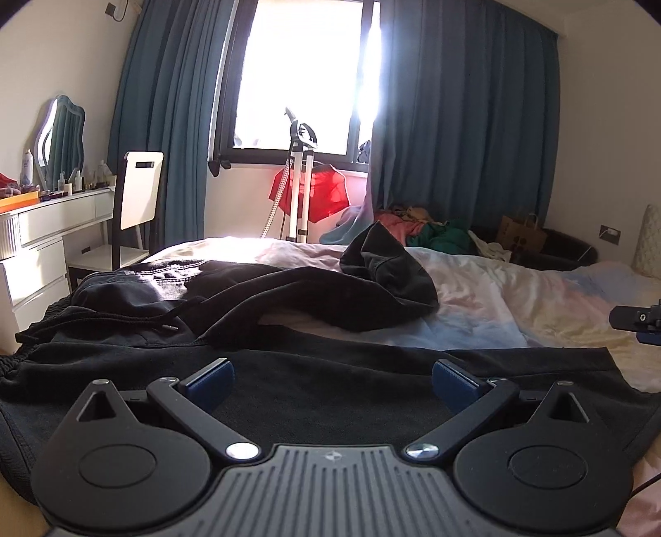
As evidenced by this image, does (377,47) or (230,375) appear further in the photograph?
(377,47)

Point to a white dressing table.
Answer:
[54, 223]

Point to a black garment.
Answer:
[372, 367]

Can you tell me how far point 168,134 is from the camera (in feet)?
5.175

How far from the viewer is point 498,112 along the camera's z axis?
5.240 feet

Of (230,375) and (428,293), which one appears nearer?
(230,375)

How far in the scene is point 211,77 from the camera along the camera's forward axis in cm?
148.8

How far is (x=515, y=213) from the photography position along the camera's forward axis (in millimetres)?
1854

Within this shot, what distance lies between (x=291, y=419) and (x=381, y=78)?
1.811m

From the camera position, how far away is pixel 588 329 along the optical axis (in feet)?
1.917

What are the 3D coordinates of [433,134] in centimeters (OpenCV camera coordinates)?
(61.0, -93.9, 166.1)

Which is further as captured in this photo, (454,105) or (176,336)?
(454,105)

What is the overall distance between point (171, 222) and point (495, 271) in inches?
70.65

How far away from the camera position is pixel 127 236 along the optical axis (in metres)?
1.661

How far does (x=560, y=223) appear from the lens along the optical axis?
1722mm

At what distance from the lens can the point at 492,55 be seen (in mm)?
1446

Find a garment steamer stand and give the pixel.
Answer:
[299,185]

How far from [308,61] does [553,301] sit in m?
2.004

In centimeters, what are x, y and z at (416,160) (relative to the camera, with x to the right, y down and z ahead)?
(50.7, -77.8, 173.3)

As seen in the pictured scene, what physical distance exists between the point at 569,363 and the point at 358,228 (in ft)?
4.194
